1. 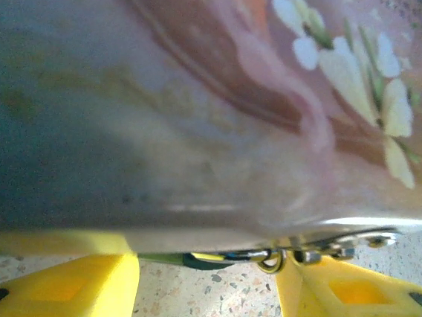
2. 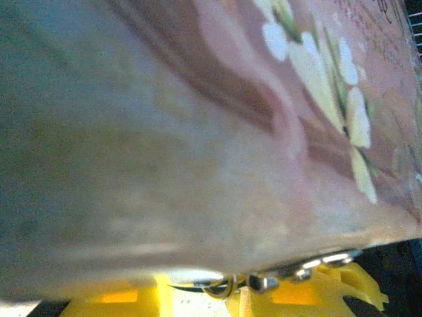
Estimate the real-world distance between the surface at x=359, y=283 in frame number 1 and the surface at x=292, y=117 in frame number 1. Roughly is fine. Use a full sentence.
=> The distance from the surface at x=359, y=283 in frame number 1 to the surface at x=292, y=117 in frame number 1 is 54 mm.
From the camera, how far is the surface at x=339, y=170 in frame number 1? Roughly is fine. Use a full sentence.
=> The surface at x=339, y=170 in frame number 1 is at a depth of 40 mm.
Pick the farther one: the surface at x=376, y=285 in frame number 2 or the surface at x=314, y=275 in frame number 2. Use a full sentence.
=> Checking the surface at x=376, y=285 in frame number 2 against the surface at x=314, y=275 in frame number 2, the farther from the camera turns out to be the surface at x=376, y=285 in frame number 2.
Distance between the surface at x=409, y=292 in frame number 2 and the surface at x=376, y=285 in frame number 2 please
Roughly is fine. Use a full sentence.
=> The vector from the surface at x=409, y=292 in frame number 2 to the surface at x=376, y=285 in frame number 2 has a length of 15 mm.
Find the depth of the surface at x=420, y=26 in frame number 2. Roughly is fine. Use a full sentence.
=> The distance from the camera to the surface at x=420, y=26 in frame number 2 is 542 mm.
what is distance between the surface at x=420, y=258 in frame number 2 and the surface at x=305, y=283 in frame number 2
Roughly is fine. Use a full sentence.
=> distance from the surface at x=420, y=258 in frame number 2 to the surface at x=305, y=283 in frame number 2 is roughly 114 mm
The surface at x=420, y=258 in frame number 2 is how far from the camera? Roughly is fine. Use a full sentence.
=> Seen from the camera, the surface at x=420, y=258 in frame number 2 lies at a depth of 145 mm.
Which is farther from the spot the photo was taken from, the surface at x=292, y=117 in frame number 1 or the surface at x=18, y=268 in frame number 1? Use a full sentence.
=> As for the surface at x=292, y=117 in frame number 1 and the surface at x=18, y=268 in frame number 1, the farther away is the surface at x=18, y=268 in frame number 1.
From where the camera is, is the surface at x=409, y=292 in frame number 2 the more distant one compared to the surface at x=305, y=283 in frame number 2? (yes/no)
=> Yes
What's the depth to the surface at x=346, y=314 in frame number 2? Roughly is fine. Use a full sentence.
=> The picture puts the surface at x=346, y=314 in frame number 2 at a depth of 56 mm.
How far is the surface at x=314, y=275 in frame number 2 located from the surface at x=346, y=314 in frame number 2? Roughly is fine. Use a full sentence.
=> As the crow flies, the surface at x=314, y=275 in frame number 2 to the surface at x=346, y=314 in frame number 2 is 15 mm.
